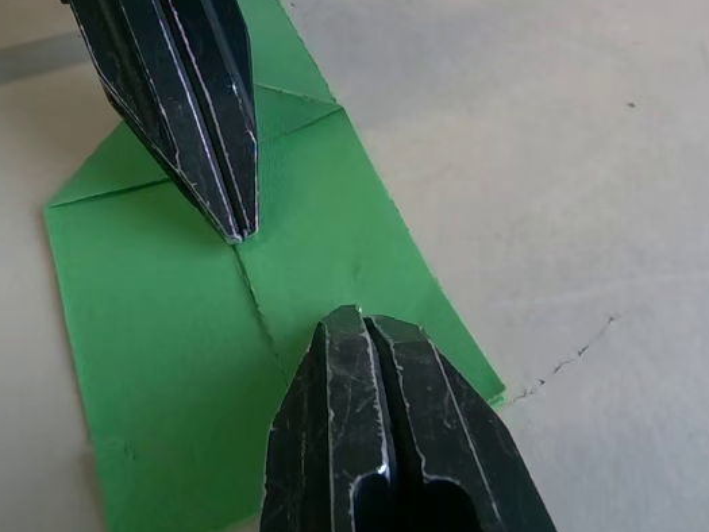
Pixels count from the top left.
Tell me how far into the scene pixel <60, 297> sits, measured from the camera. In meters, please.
I'd say 0.106 meters.
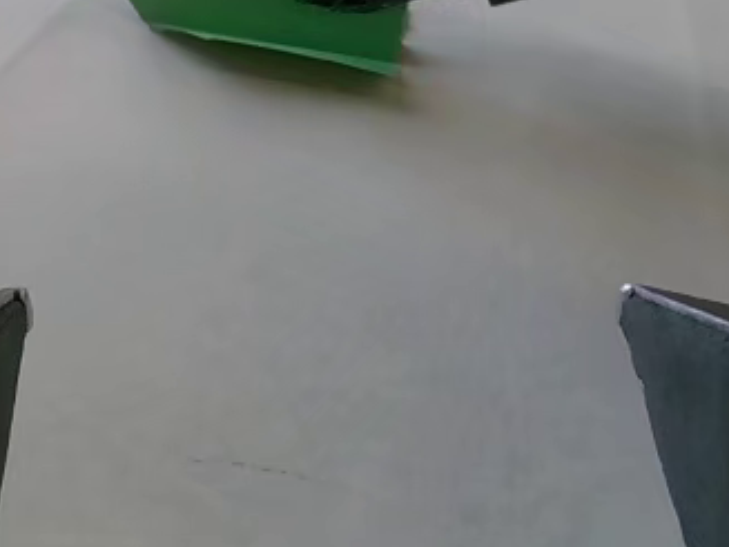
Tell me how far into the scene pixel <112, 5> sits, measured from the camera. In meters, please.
I'd say 0.372 meters.
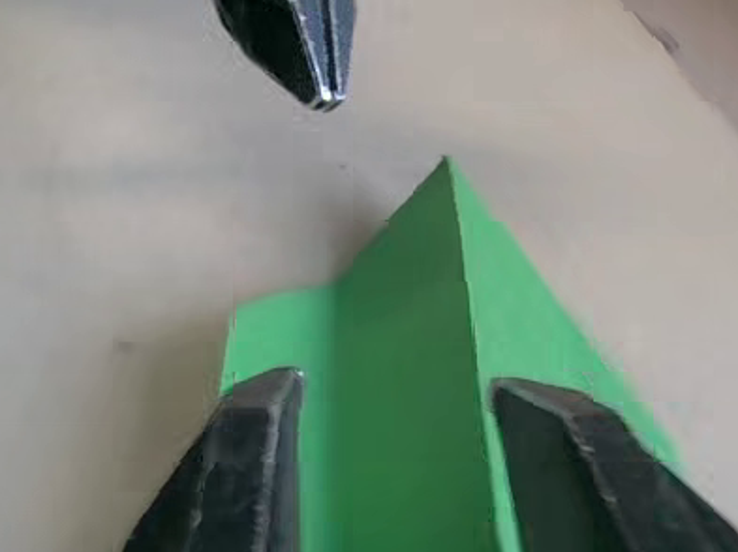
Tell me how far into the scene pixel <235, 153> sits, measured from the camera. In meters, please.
I'd say 0.215 meters.
